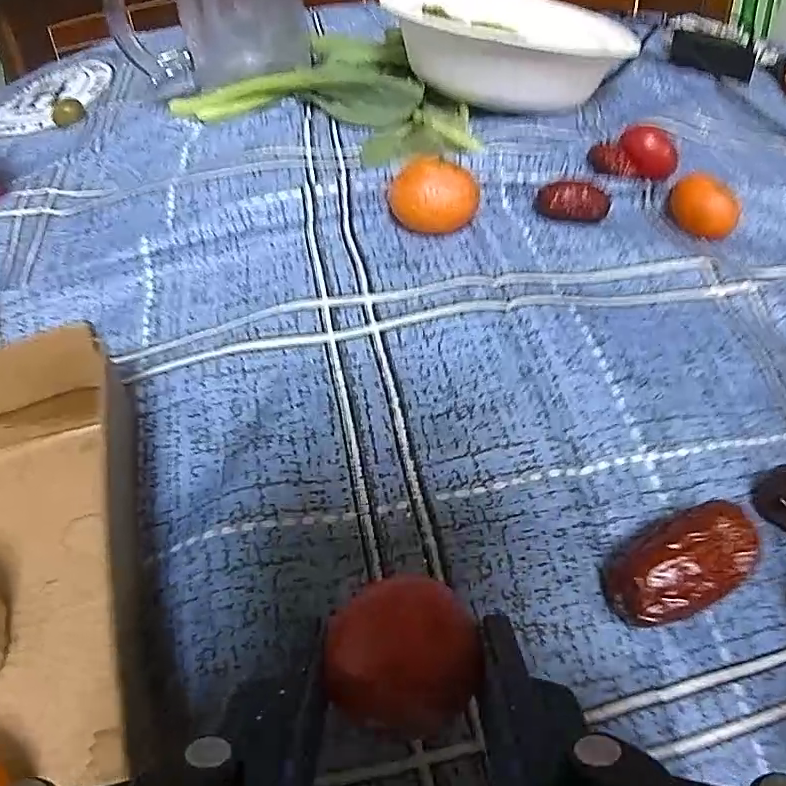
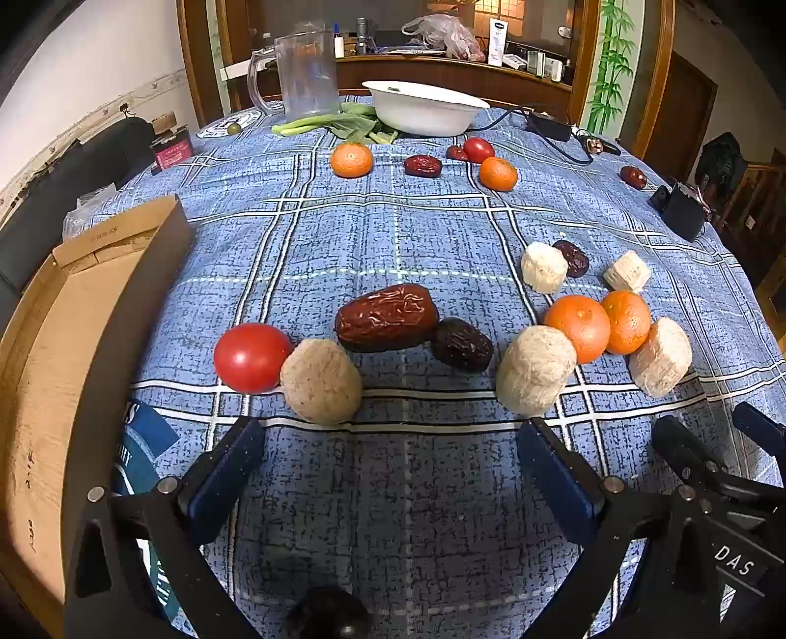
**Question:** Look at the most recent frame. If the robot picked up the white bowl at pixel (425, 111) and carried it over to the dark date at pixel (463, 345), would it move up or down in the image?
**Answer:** down

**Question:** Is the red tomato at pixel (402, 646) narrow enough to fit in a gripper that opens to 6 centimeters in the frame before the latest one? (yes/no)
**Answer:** Yes.

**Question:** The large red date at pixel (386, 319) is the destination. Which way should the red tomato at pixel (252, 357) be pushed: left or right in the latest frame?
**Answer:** right

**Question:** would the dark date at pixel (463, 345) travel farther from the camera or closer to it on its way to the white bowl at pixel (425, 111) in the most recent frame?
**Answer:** farther

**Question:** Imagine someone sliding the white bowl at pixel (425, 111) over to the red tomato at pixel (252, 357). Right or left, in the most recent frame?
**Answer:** left

